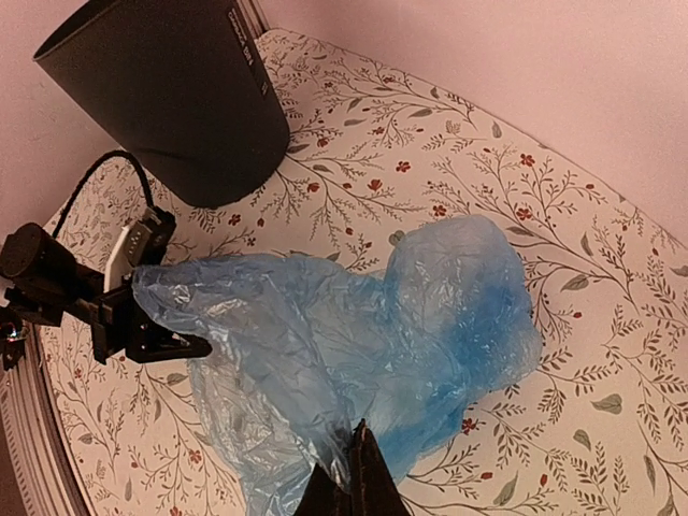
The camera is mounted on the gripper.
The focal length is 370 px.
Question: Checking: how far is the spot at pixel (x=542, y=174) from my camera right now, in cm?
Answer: The camera is separated from the spot at pixel (x=542, y=174) by 36.1 cm.

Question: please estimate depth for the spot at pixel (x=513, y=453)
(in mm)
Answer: The spot at pixel (x=513, y=453) sits 252 mm from the camera.

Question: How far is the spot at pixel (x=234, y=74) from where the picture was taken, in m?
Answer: The spot at pixel (x=234, y=74) has a depth from the camera of 0.331 m.

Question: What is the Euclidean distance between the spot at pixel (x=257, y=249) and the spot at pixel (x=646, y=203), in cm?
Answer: Measured in 3D, the distance from the spot at pixel (x=257, y=249) to the spot at pixel (x=646, y=203) is 43.9 cm.

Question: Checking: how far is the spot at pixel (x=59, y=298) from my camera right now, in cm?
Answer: In camera coordinates, the spot at pixel (x=59, y=298) has a depth of 27.5 cm.

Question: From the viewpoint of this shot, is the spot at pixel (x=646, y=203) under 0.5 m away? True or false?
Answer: true

